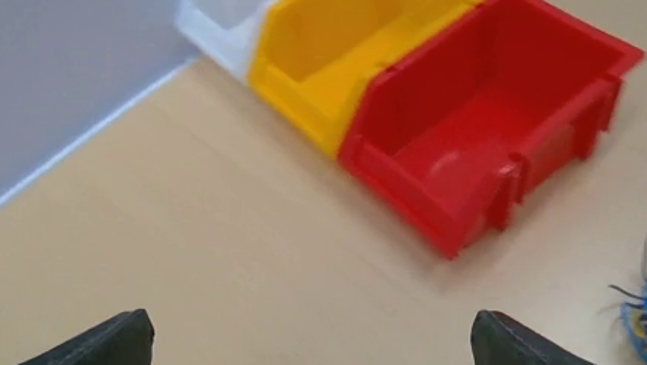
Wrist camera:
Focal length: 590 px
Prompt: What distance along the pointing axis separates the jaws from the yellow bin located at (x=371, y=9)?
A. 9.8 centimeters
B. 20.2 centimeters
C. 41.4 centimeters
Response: C

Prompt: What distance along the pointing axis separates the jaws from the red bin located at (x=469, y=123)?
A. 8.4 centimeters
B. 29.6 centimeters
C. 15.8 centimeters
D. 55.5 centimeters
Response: B

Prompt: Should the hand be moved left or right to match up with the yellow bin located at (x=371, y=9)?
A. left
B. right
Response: B

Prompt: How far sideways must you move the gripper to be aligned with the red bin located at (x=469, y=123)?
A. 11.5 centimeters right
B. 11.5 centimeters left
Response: A

